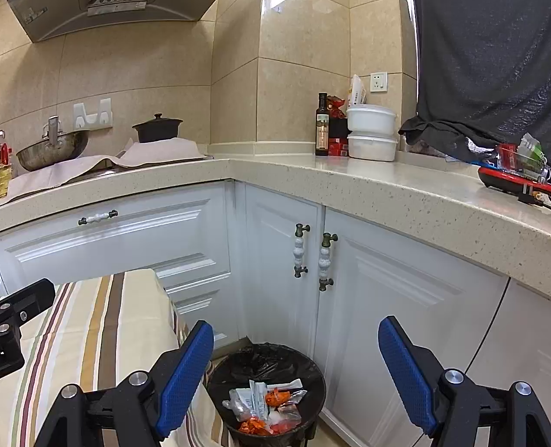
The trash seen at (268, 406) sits 20.6 inches from the camera.
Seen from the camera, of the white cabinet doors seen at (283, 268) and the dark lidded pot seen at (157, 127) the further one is the dark lidded pot.
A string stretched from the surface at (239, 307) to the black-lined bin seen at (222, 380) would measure 15.8 inches.
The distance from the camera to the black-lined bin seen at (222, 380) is 21.4 inches.
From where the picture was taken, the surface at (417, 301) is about 13.2 inches away.
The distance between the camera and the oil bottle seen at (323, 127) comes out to 34.7 inches.
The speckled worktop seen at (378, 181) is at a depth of 13.3 inches.
